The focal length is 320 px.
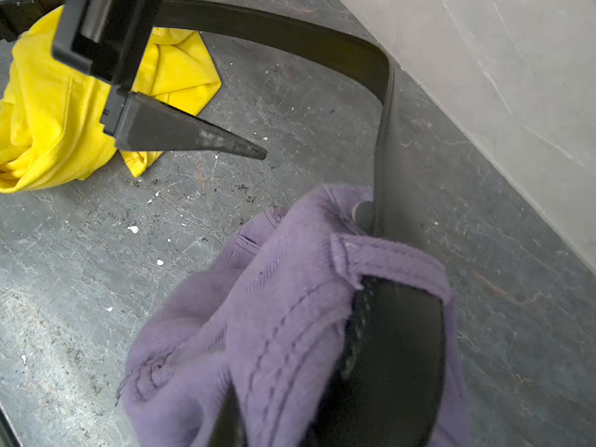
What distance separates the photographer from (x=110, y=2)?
0.12 m

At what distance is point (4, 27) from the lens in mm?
353

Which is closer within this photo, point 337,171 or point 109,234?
point 109,234

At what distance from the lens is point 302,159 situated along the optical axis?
46.1 centimetres

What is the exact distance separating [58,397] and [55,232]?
166 mm

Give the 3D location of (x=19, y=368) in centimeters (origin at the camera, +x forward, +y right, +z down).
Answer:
(30.9, -28.9, 14.0)

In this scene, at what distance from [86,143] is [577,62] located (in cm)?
60.3

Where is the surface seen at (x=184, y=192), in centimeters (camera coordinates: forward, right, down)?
(40.2, -15.1, -3.9)

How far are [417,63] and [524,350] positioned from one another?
43.7cm

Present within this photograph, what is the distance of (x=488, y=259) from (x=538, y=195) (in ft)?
0.49

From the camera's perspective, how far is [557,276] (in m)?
0.52

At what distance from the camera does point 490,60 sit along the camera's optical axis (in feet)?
1.58

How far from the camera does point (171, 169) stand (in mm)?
406

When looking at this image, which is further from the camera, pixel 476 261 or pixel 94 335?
pixel 476 261

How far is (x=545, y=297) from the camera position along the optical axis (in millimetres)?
504

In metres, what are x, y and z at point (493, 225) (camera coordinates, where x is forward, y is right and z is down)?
(0.516, 0.294, 0.000)

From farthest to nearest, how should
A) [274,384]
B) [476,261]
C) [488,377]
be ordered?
[476,261]
[488,377]
[274,384]

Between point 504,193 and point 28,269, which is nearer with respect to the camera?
point 28,269

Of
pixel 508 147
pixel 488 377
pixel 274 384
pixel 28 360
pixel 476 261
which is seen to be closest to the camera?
pixel 274 384

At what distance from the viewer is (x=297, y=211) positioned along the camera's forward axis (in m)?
0.10

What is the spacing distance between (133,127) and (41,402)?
33.7cm

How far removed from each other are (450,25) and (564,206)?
0.32m

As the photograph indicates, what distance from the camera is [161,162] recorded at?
1.329ft
